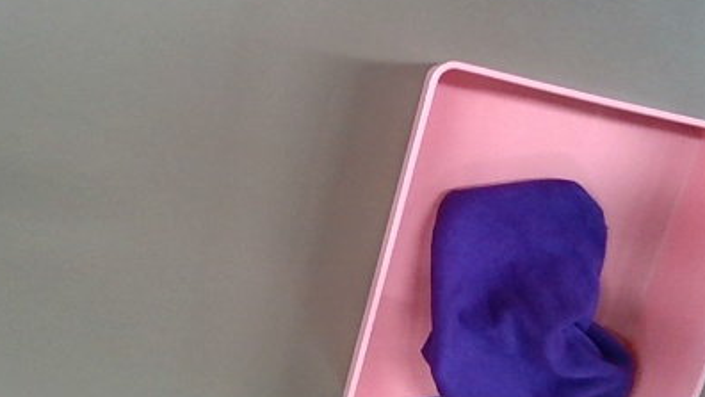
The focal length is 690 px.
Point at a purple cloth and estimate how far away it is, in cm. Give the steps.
Position in the image: (518, 349)
Edges: (432, 311), (598, 292)
Size in pixels = sqrt((598 - 432)^2 + (311 - 292)^2) = 167 px
Real size: about 13.7 cm
Depth = focal length * real size / size in pixels = 690 * 13.7 / 167 = 56.6 cm
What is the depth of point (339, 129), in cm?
54.6
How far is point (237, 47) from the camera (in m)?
0.53
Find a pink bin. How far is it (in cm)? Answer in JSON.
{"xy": [688, 189], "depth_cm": 54.5}
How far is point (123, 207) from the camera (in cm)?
56.8
